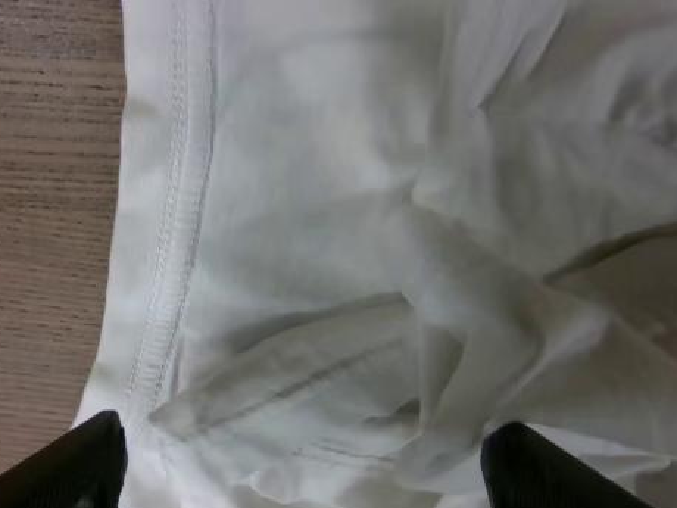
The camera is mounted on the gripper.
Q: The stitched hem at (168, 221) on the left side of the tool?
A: yep
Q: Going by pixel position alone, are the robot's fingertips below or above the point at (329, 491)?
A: above
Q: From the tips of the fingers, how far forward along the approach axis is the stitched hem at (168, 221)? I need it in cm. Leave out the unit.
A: 3.6
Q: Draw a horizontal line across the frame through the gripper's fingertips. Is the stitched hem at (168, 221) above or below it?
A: above
